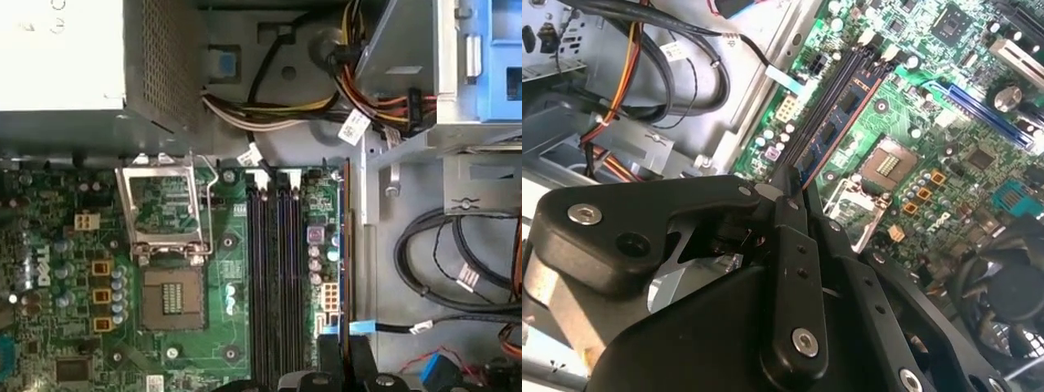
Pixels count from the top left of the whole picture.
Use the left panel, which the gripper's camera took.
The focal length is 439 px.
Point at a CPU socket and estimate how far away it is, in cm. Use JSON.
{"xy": [170, 297], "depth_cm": 28.8}
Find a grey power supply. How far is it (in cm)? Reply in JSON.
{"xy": [36, 32], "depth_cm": 14.4}
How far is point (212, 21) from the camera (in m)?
0.295
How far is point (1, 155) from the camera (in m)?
0.268
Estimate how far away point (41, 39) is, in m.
0.144
